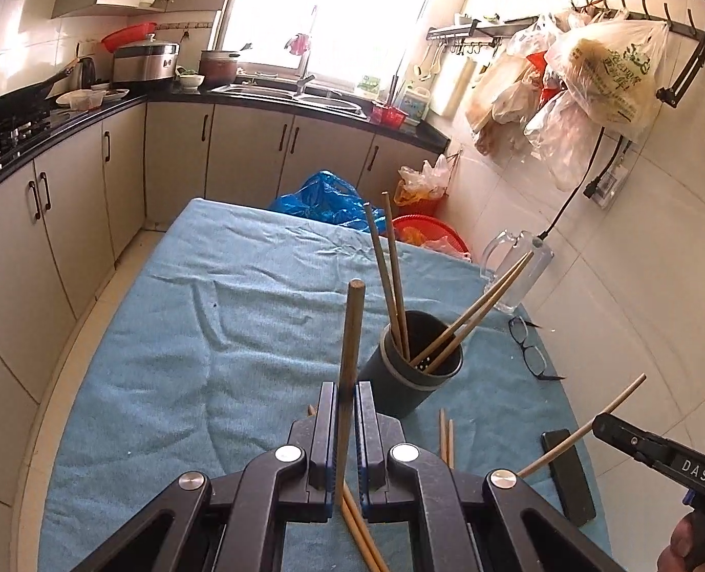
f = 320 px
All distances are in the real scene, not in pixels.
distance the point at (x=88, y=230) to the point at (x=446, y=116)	168.5 cm
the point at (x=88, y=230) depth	88.9 cm
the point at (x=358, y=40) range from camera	146.3 cm
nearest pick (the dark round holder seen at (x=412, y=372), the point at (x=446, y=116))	the dark round holder seen at (x=412, y=372)
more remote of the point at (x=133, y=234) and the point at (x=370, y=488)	the point at (x=133, y=234)
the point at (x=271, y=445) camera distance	26.0 cm
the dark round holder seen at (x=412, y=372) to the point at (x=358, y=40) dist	196.2 cm
